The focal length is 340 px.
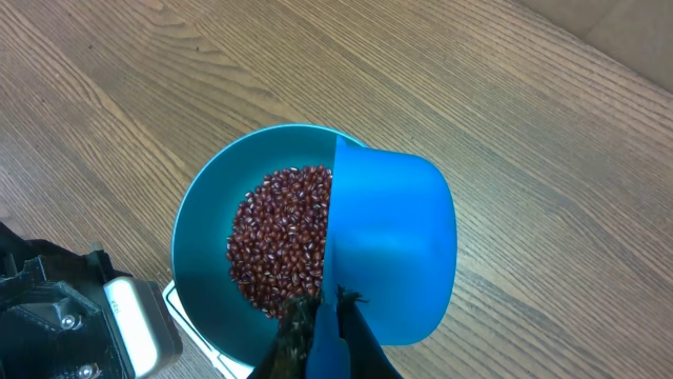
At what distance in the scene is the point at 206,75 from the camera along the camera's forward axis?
1.255 feet

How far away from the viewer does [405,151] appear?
1.128ft

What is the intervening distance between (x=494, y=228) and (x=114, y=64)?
45.4cm

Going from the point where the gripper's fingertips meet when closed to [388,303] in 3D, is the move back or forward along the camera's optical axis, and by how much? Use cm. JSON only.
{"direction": "forward", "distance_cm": 1.8}

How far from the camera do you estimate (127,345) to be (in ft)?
0.438

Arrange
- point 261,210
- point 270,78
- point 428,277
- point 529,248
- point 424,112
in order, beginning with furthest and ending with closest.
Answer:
point 270,78 > point 424,112 > point 529,248 > point 261,210 > point 428,277

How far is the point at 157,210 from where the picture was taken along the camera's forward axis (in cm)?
35.1

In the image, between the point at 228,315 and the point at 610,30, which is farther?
the point at 610,30

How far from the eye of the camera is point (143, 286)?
149 mm

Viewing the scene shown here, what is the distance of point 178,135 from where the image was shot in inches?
14.52

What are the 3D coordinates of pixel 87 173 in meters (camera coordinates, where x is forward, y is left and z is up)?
(0.368, 0.268, 0.016)

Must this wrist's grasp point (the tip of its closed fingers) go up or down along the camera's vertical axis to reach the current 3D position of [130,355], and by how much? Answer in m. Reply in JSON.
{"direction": "down", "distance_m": 0.031}

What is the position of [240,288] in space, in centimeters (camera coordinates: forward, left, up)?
(27.9, 7.7, -8.3)

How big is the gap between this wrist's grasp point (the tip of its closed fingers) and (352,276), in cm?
1.8

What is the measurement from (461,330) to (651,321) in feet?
0.528

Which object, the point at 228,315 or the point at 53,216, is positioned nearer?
the point at 228,315

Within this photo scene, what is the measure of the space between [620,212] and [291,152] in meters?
0.307

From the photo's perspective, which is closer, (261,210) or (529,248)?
(261,210)

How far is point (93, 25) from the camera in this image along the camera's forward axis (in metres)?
0.412

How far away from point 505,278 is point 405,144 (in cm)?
15.6

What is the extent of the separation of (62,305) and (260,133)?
0.154 m

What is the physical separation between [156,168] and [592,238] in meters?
0.436

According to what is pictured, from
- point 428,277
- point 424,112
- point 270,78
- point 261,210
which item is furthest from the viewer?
point 270,78

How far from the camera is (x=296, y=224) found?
11.16 inches

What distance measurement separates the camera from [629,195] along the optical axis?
31.7 centimetres

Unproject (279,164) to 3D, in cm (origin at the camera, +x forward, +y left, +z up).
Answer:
(28.8, 4.6, 1.9)

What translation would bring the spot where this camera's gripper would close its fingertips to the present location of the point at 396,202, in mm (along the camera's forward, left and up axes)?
(20, -21, 30)
